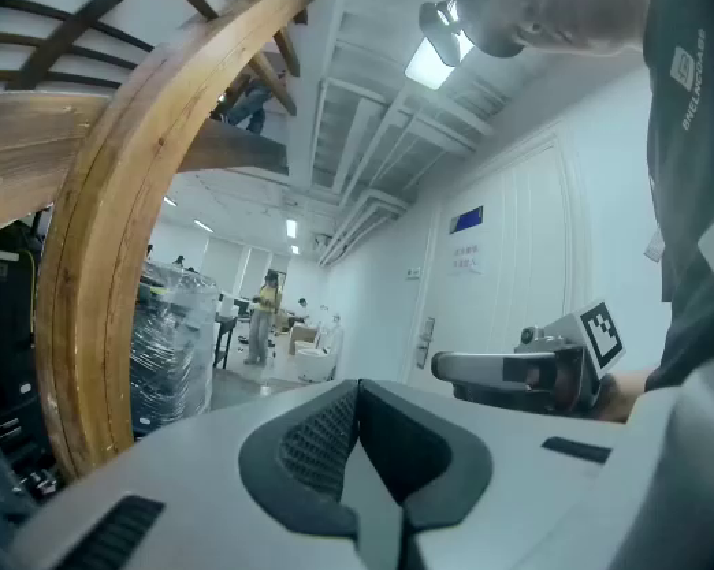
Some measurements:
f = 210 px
Prompt: How far does point (292, 260) lie from the point of view of this shot in centimeters? Answer in a sentence.
Response: It's roughly 444 cm from the lens.

Prompt: Ranking point (397, 149) and point (368, 365) by distance from the camera, which comes out farther? Tell me briefly.
Response: Farther: point (368, 365)

Prompt: Depth to point (248, 377), please. (in centimeters) Tell me briefly.
Response: Close to 252 cm.

Prompt: Depth-wise, point (404, 193) or point (305, 327): which comes first? Tell me briefly.
Response: Closer: point (404, 193)

Prompt: the depth at point (385, 211) in centimeters? Tell me briefly.
Response: About 240 cm from the camera.

